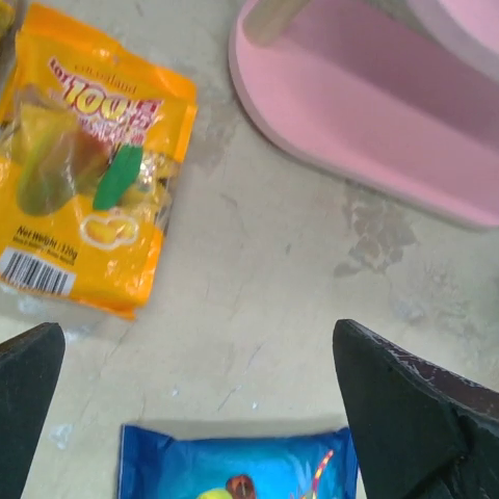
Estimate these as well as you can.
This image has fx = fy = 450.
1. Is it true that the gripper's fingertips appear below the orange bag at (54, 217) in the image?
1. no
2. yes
2
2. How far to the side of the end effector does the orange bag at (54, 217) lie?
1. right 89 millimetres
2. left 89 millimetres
2
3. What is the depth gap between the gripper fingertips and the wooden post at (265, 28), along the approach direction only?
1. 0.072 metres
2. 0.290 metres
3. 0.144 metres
2
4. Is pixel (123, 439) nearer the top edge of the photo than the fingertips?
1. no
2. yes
1
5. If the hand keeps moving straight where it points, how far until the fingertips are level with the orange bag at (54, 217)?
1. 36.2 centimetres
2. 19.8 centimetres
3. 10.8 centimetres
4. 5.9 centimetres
3
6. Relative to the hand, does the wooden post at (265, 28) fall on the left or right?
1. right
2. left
1
